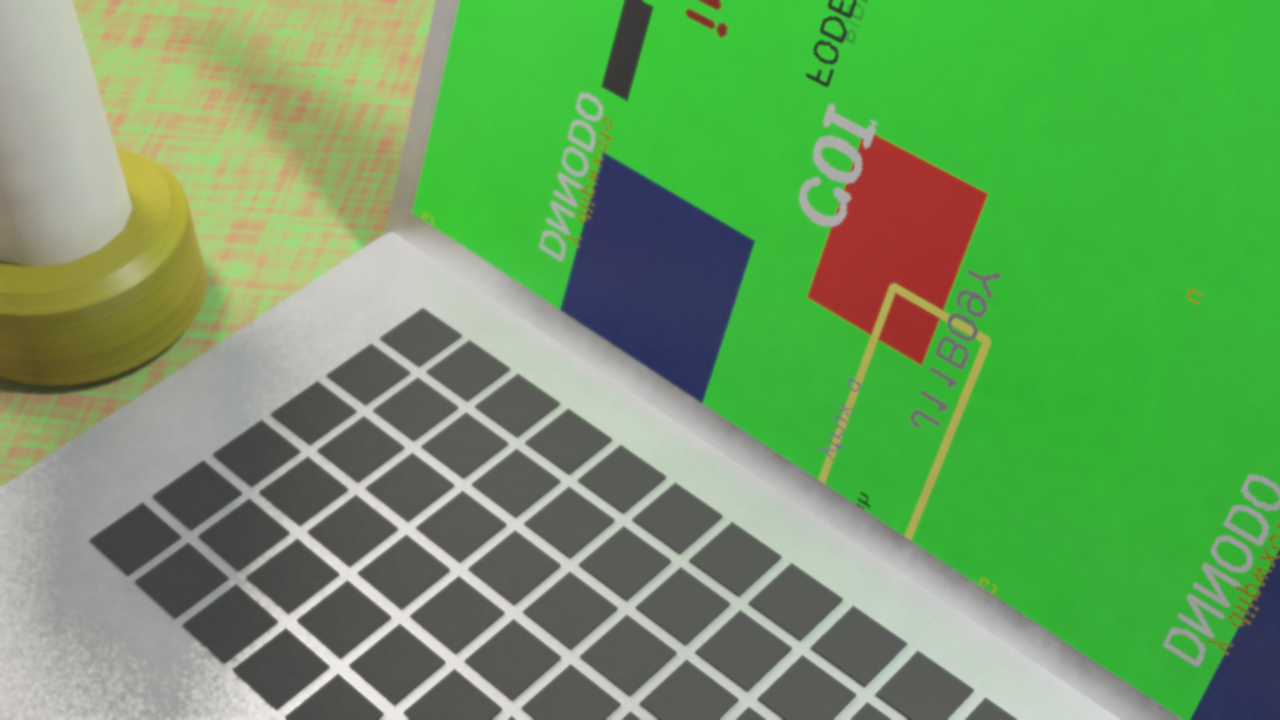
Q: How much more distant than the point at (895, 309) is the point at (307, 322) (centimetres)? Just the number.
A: 7.9
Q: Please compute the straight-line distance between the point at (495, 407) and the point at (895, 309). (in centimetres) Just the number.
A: 11.4
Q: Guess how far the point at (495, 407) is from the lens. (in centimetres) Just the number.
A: 46.8
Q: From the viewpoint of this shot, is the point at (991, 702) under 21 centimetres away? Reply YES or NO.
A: NO
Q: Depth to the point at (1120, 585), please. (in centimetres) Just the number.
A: 39.2
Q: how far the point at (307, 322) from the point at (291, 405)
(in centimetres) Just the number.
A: 3.2
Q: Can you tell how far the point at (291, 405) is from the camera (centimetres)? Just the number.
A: 47.0
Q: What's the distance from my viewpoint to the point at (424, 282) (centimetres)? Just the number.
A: 50.4
